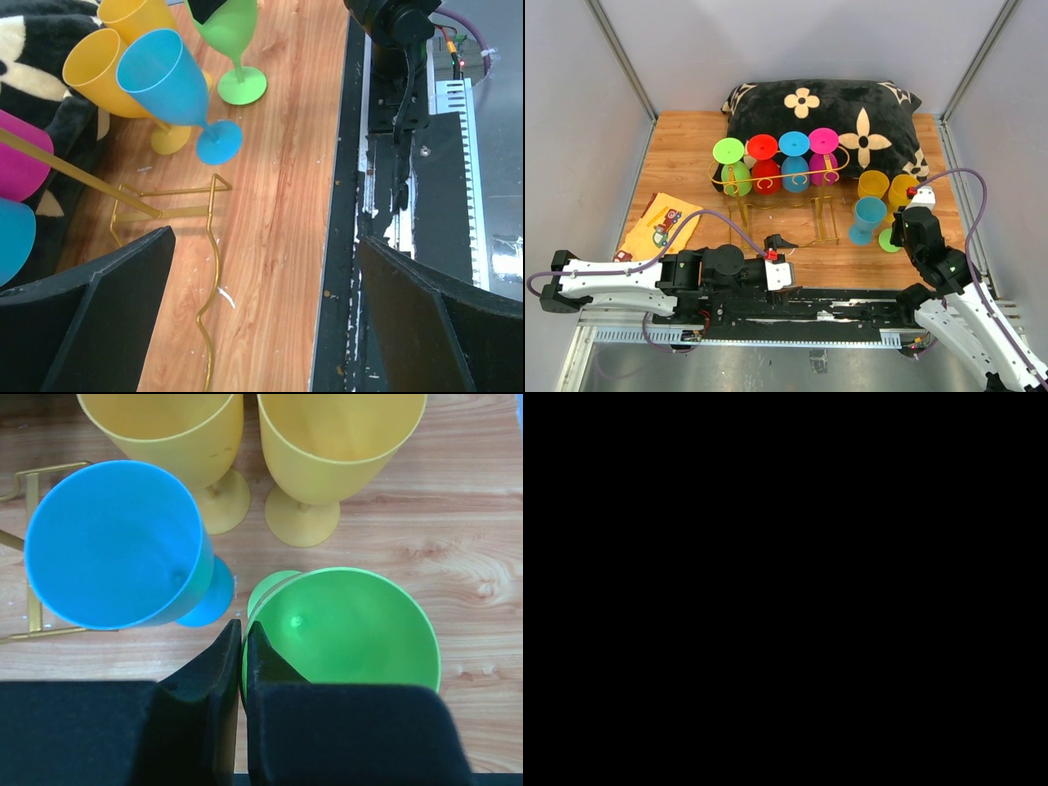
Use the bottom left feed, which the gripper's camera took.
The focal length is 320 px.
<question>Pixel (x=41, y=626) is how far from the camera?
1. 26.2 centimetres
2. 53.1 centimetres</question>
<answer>1</answer>
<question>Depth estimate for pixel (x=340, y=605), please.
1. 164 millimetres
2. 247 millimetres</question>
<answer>1</answer>
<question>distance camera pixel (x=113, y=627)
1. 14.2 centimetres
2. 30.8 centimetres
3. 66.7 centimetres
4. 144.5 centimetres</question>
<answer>1</answer>
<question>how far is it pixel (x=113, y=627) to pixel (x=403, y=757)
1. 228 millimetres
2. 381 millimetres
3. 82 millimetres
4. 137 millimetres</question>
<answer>4</answer>
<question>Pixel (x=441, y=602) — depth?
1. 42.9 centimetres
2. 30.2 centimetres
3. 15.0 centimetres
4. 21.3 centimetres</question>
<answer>2</answer>
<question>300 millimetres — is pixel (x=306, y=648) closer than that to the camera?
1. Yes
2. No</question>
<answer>1</answer>
